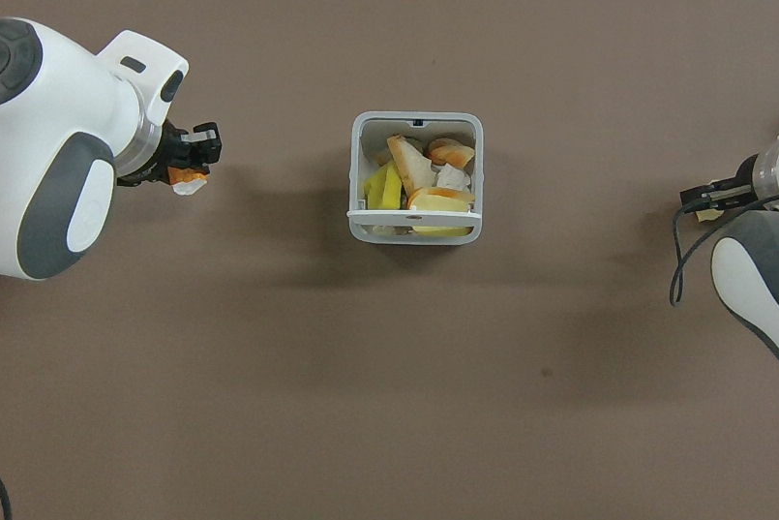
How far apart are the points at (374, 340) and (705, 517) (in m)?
0.468
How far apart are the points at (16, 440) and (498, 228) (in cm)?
65.7
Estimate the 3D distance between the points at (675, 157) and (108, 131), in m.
0.691
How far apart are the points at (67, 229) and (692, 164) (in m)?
0.742
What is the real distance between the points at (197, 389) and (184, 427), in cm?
4.7
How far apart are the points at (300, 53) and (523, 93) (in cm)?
30.7
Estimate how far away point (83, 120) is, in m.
0.479
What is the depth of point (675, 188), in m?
0.881
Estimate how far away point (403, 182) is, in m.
0.825
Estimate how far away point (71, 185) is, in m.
0.460
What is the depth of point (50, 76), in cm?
43.9
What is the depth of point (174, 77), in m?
0.589
